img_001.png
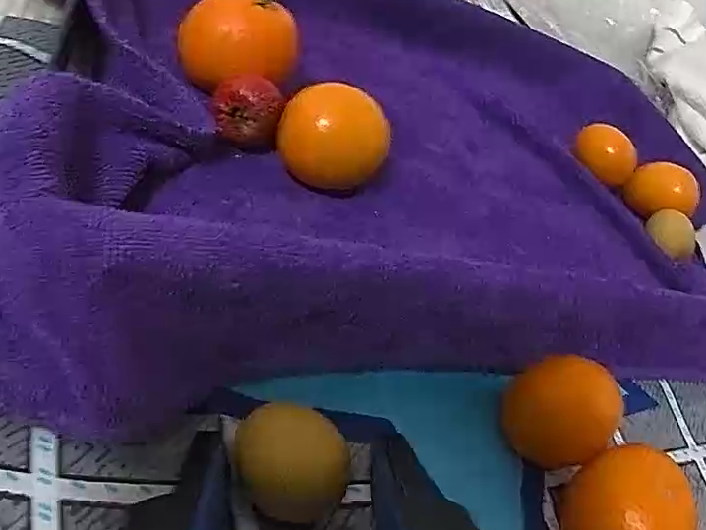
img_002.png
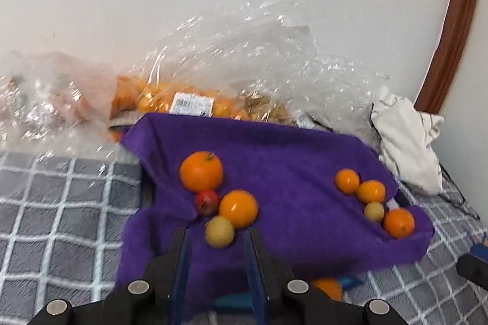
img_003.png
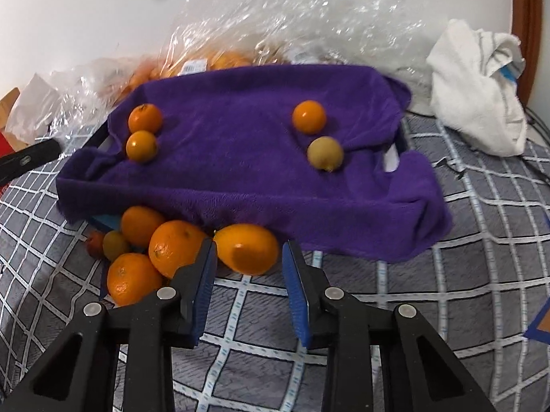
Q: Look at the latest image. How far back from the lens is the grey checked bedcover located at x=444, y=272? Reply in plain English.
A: The depth of the grey checked bedcover located at x=444, y=272 is 115 mm.
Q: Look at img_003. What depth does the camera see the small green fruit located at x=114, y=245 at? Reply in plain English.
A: The distance from the camera to the small green fruit located at x=114, y=245 is 167 mm.
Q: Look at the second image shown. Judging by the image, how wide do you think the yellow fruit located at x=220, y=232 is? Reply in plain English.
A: A gripper closing on the yellow fruit located at x=220, y=232 needs an opening of about 25 mm.
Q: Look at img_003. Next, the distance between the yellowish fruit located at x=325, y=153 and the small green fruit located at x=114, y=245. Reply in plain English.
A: The yellowish fruit located at x=325, y=153 and the small green fruit located at x=114, y=245 sit about 174 mm from each other.
